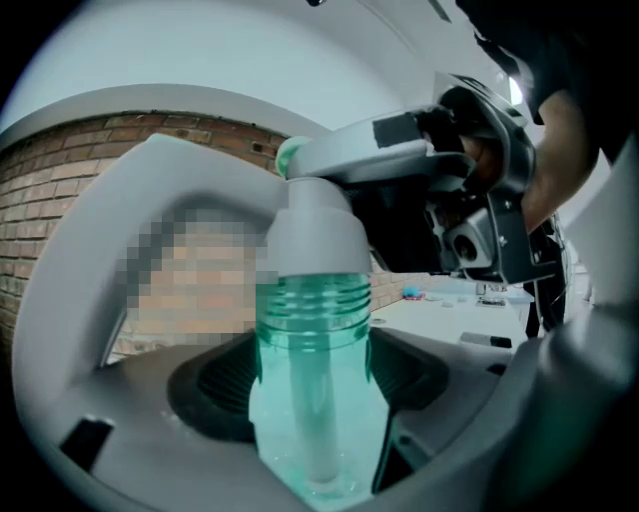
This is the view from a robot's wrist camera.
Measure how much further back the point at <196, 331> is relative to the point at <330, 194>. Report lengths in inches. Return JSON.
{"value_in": 8.0}
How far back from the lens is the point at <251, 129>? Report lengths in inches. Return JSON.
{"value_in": 15.7}
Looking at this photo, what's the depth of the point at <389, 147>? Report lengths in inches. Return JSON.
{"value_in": 2.7}
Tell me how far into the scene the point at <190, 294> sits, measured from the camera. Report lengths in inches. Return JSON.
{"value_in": 11.4}
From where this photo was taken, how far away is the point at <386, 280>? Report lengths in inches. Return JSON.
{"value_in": 29.5}
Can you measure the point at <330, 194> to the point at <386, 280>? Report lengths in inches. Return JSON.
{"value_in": 30.4}
